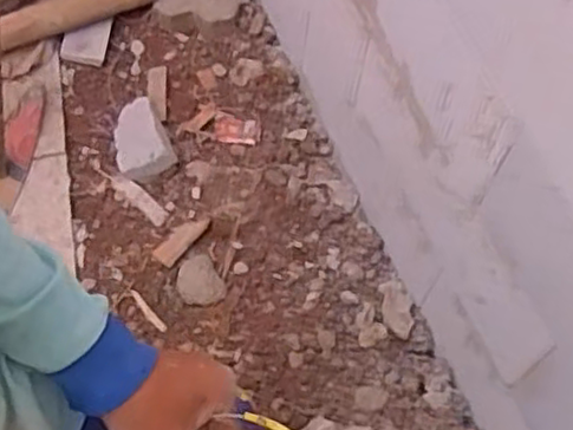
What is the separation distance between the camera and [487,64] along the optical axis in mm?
1032

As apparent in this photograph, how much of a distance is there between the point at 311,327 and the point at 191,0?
30.38 inches

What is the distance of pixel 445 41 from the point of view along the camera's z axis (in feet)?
3.65

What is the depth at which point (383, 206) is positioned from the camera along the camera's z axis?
4.962ft

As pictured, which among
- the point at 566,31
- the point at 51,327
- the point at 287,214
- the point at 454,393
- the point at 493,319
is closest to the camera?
the point at 51,327

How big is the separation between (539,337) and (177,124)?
865 millimetres

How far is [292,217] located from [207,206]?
168 mm

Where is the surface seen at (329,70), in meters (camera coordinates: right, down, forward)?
(0.077, -0.271, 1.573)

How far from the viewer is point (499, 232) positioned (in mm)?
1130

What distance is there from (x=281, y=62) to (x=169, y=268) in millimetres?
523

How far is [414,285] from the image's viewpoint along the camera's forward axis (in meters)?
1.45

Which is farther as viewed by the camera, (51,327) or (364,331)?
(364,331)

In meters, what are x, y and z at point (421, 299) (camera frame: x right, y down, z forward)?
(0.235, 0.151, 1.450)

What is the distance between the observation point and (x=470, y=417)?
1.35 metres

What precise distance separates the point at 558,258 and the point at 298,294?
1.886ft

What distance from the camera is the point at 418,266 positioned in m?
1.41

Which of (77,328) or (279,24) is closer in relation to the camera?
(77,328)

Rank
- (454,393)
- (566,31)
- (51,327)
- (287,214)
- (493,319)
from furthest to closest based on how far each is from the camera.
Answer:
(287,214) > (454,393) > (493,319) > (566,31) > (51,327)

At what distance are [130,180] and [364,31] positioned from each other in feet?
1.72

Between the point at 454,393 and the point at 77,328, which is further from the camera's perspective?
the point at 454,393

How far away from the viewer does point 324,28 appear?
154.5cm

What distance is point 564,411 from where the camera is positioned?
109.3 centimetres

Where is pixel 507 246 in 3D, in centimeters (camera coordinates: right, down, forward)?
(29.2, 4.4, 111.4)
